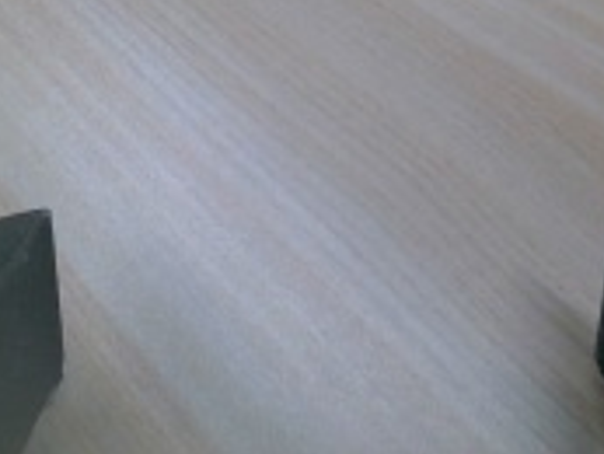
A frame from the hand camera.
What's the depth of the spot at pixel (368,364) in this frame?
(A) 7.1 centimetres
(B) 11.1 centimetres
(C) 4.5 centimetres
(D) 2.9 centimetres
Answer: B
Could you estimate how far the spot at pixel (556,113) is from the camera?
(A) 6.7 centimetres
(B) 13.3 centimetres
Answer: B
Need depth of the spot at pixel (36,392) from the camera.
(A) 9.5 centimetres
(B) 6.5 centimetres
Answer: A
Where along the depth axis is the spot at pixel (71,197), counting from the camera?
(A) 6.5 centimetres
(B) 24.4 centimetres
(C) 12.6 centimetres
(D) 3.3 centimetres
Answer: C
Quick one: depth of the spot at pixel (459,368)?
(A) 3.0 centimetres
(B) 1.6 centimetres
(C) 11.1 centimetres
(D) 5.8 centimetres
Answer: C
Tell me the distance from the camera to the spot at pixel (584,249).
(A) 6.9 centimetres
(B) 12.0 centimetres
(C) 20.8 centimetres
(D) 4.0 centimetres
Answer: B
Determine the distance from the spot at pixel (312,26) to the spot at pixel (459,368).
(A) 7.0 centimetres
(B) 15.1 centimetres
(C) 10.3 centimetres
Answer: A
